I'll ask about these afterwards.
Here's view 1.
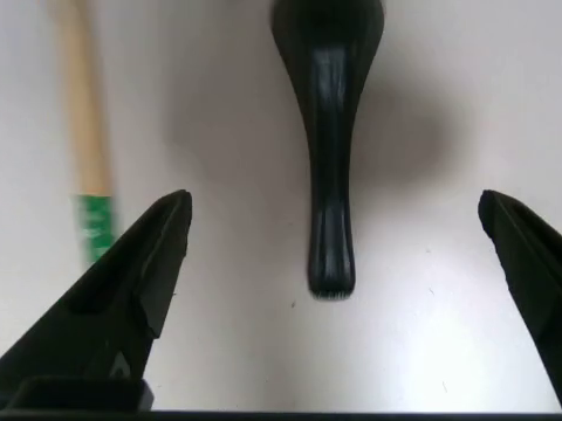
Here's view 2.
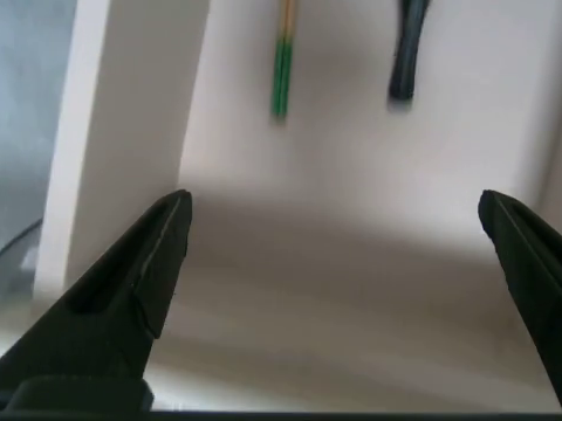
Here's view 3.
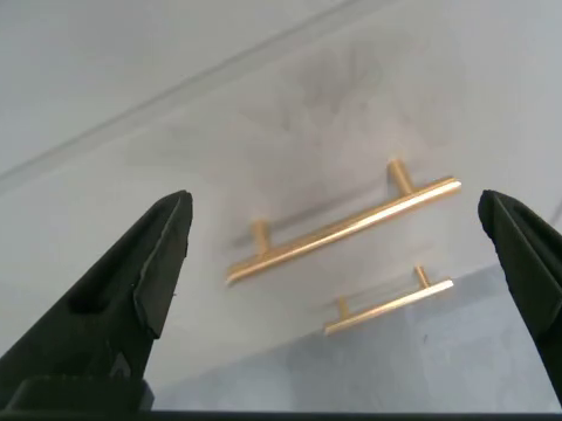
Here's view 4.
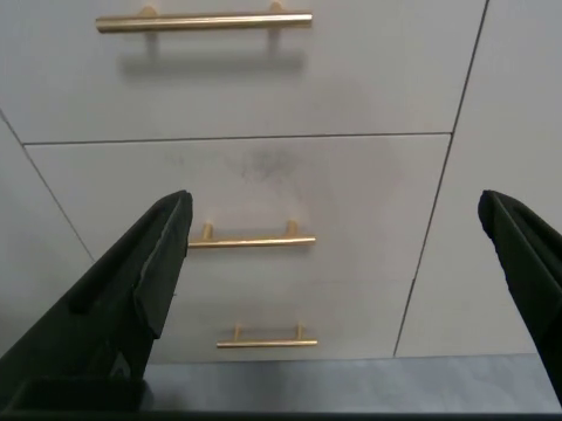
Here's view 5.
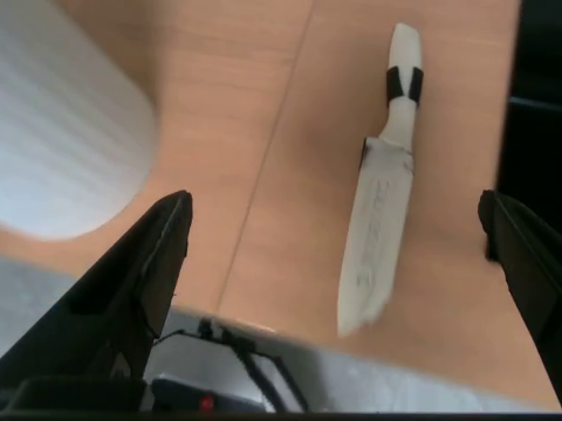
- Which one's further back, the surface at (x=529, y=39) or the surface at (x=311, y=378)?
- The surface at (x=311, y=378).
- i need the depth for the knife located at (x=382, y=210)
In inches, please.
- 11.8 in.
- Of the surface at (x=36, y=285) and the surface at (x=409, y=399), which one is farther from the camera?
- The surface at (x=36, y=285).
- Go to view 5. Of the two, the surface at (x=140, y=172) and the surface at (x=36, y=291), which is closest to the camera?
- The surface at (x=140, y=172).
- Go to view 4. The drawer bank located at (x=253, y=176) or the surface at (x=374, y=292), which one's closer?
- The drawer bank located at (x=253, y=176).
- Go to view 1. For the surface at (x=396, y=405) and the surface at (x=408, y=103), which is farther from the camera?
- The surface at (x=396, y=405).
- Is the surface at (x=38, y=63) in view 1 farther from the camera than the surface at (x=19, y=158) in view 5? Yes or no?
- No.
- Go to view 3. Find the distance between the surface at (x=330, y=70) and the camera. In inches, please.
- 6.2 in.
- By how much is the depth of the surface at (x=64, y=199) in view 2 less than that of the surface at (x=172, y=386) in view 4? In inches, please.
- 19.6 in.
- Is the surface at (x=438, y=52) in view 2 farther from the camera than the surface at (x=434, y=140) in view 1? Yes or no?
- Yes.
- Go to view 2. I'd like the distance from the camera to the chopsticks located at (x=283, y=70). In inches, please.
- 13.9 in.
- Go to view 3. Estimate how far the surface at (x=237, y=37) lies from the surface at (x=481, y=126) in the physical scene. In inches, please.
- 6.0 in.
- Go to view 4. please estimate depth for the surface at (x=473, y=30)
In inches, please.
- 10.7 in.
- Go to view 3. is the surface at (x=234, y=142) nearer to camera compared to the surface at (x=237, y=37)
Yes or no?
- No.
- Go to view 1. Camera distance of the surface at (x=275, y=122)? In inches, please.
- 7.0 in.
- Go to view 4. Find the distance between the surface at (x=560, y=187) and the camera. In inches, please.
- 15.0 in.
